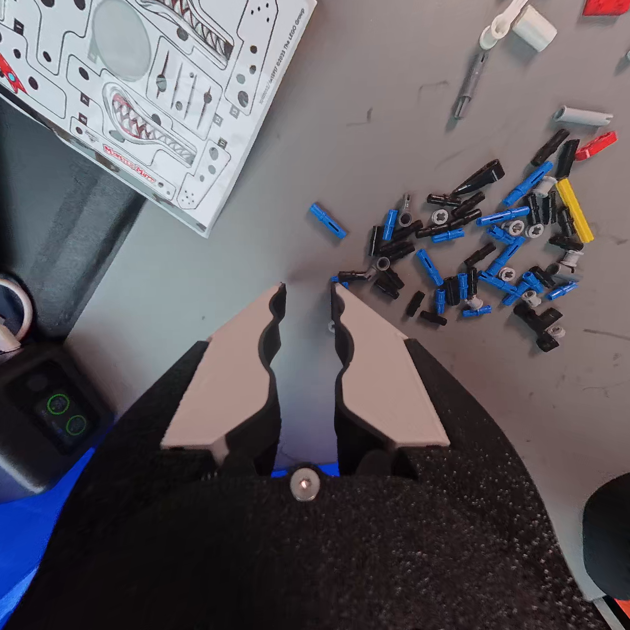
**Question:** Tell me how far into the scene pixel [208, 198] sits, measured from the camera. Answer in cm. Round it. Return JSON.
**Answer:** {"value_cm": 14}

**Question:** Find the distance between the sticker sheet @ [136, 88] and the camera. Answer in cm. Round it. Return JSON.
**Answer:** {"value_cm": 11}

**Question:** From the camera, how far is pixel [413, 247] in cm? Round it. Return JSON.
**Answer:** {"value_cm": 14}

